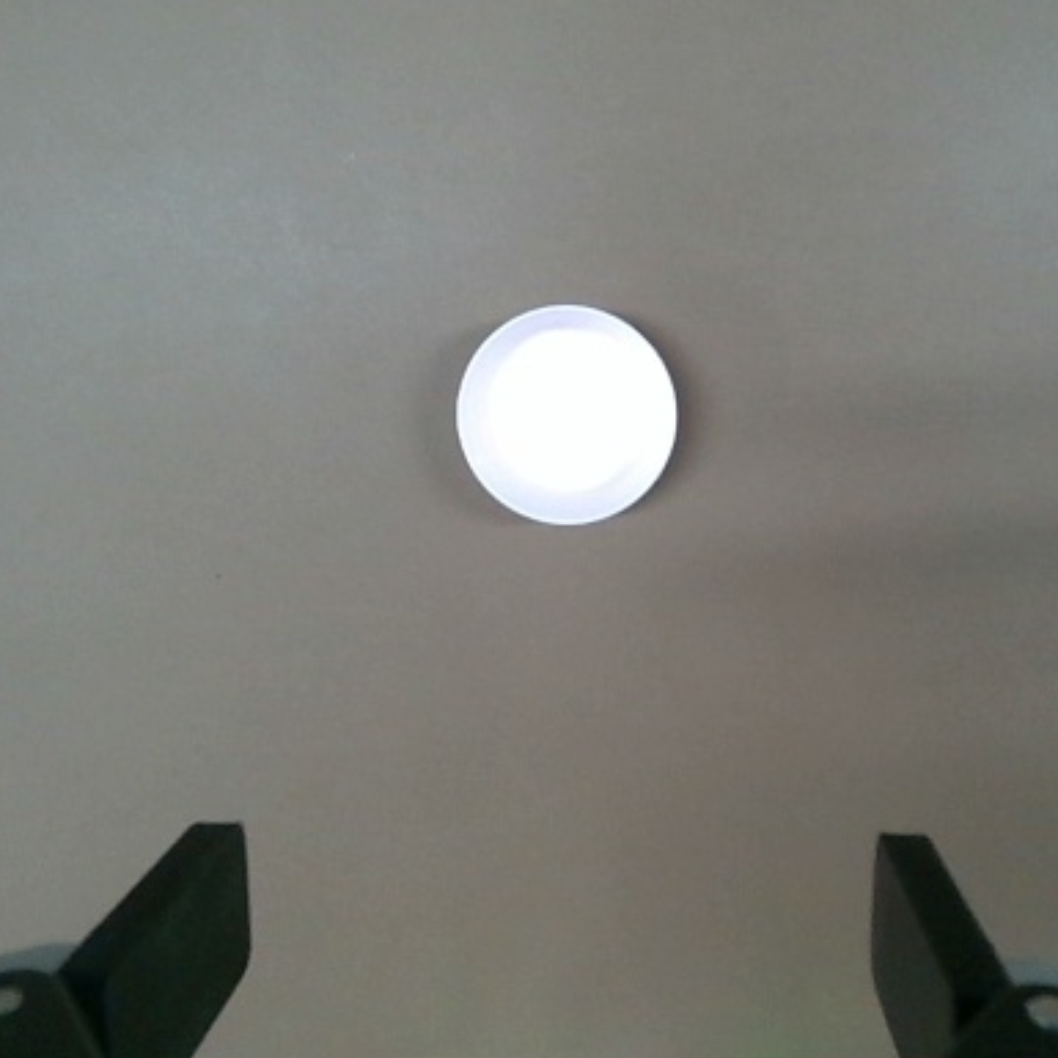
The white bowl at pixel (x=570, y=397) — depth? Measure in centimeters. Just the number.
61

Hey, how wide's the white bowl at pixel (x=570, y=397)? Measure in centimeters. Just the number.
12

